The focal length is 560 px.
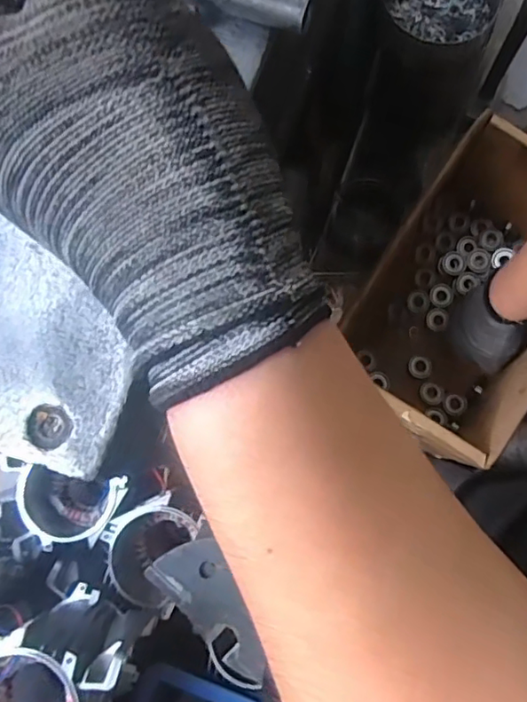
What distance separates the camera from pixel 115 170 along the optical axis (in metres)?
0.12

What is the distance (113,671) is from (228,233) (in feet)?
1.43

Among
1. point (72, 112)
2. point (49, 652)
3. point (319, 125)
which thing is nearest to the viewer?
point (72, 112)

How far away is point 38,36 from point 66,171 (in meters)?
0.03

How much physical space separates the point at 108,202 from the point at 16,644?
17.36 inches

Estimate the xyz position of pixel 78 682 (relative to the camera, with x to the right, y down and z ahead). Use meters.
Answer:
(-0.134, 0.246, 0.450)

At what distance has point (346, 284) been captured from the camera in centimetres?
72.5

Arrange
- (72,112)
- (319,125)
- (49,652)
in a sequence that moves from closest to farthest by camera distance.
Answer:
(72,112) < (49,652) < (319,125)

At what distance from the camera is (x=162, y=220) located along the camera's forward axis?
0.415 ft

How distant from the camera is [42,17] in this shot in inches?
4.84

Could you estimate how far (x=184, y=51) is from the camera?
12.3cm

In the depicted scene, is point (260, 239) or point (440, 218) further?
point (440, 218)

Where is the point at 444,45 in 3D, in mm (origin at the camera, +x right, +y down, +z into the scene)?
(186, -312, 538)

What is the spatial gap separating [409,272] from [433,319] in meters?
0.07

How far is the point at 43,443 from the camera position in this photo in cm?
30.0

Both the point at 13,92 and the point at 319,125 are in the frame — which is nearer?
the point at 13,92

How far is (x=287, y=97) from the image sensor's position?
565 mm

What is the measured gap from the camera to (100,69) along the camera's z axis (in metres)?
0.12

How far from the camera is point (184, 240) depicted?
12.7 cm

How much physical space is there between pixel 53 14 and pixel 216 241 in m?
0.06

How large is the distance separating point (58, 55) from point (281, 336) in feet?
0.25

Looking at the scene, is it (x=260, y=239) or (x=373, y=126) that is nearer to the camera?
(x=260, y=239)

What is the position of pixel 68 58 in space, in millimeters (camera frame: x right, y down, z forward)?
(-40, -62, 121)
